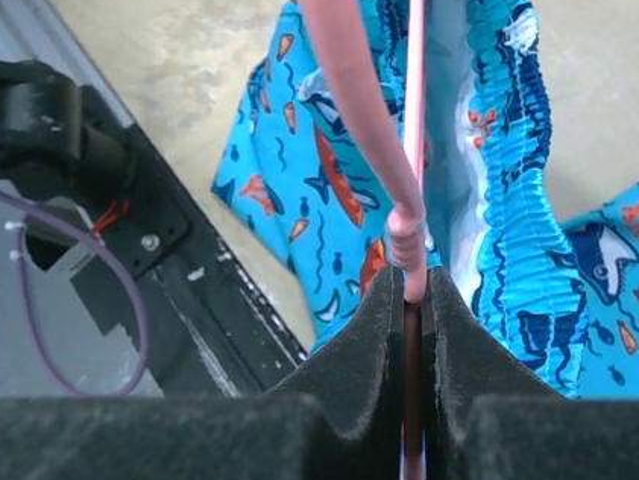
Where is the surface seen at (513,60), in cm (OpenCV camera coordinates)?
(6.3, -5.8, 20.5)

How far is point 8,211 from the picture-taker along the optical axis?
2.177 feet

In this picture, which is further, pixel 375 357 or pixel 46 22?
pixel 46 22

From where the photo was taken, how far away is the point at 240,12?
0.619 m

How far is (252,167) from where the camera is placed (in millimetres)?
538

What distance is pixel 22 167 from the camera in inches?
19.83

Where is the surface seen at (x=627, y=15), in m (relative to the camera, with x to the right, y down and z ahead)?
(0.237, -0.173, 0.471)

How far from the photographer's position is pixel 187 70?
0.627 metres

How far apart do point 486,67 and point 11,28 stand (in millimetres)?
643

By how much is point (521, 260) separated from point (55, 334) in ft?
1.636

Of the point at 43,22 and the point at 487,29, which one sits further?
the point at 43,22

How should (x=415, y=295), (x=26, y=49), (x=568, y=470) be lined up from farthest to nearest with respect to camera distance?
(x=26, y=49)
(x=415, y=295)
(x=568, y=470)

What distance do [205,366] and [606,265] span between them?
31.6 centimetres

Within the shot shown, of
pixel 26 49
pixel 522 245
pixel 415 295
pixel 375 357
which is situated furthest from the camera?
pixel 26 49

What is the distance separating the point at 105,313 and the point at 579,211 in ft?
1.305

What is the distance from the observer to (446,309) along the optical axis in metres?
0.111

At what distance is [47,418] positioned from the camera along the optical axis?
37mm

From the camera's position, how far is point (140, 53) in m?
0.655

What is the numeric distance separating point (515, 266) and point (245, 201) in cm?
36.5

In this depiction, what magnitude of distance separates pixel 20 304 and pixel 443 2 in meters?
0.532

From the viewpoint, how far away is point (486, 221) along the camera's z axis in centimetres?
22.3

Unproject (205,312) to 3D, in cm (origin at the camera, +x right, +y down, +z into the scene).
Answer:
(-8.9, 5.8, 55.6)

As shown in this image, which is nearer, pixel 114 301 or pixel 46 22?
pixel 114 301
